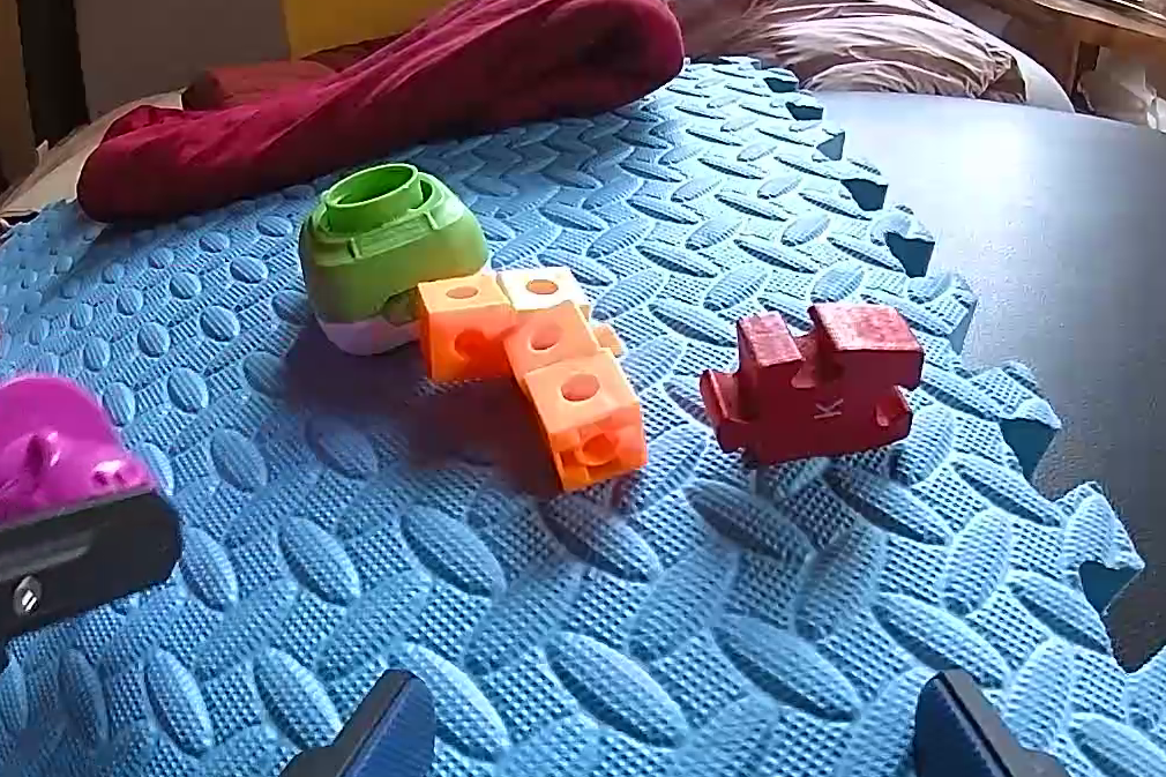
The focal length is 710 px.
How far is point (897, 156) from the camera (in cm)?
29.9
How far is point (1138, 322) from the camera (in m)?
0.21
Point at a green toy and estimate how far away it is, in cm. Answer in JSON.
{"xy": [393, 243], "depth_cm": 16.3}
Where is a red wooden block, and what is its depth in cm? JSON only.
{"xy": [814, 381], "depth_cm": 14.0}
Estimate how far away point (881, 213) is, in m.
0.24
